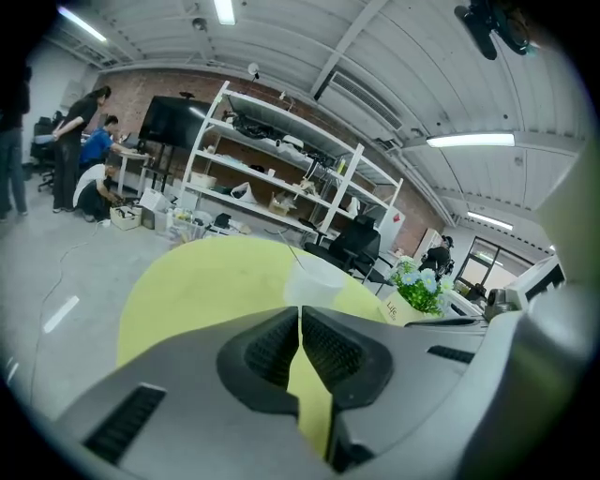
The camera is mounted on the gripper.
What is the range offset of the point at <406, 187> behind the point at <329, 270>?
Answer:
9.4 feet
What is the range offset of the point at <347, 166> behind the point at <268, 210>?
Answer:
1.2 feet
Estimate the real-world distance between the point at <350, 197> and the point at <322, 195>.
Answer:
2.0 feet
